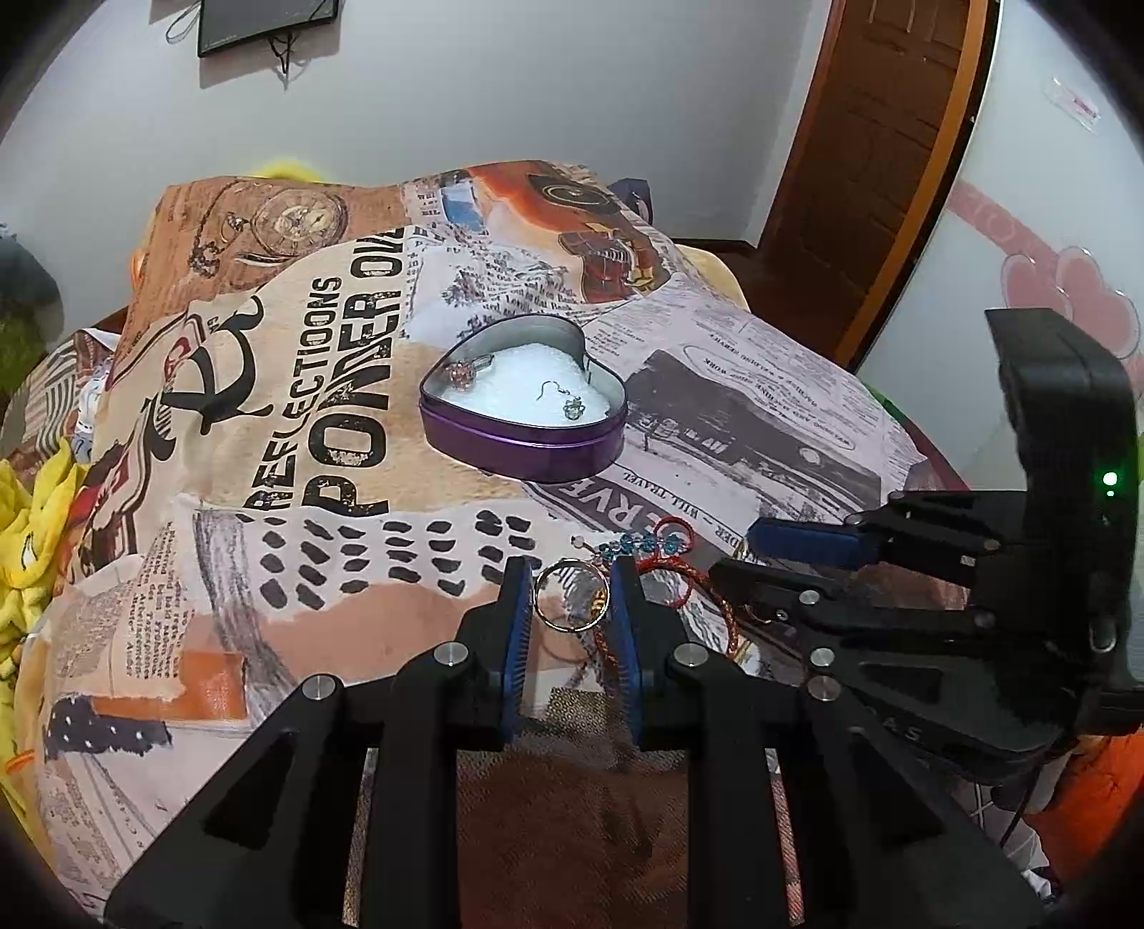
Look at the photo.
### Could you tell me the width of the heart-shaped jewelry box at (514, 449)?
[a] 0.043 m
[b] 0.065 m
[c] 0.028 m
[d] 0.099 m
[d]

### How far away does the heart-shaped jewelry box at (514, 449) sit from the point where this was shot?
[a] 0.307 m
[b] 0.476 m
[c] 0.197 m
[c]

